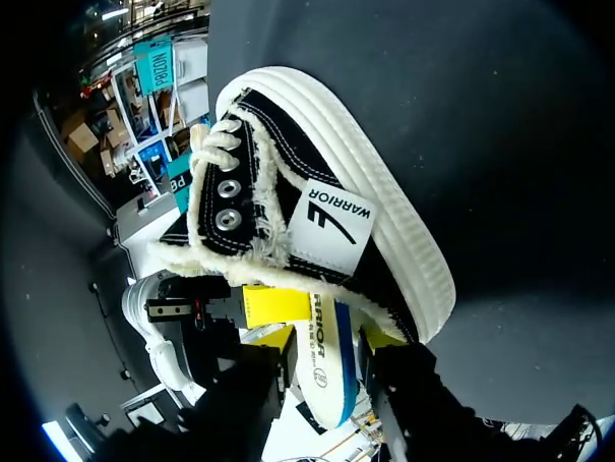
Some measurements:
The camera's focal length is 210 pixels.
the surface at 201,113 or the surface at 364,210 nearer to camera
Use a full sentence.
Between the surface at 364,210 and the surface at 201,113, the nearer to the camera turns out to be the surface at 364,210.
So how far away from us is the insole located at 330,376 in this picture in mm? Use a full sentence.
In camera coordinates, the insole located at 330,376 has a depth of 100mm.
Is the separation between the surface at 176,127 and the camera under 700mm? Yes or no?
No.
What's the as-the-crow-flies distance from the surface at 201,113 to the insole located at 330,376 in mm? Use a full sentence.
In the real scene, the surface at 201,113 and the insole located at 330,376 are separated by 1566mm, point to point.
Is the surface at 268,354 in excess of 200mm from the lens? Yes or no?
No.
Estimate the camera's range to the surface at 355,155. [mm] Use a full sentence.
The camera sees the surface at 355,155 at a depth of 104mm.
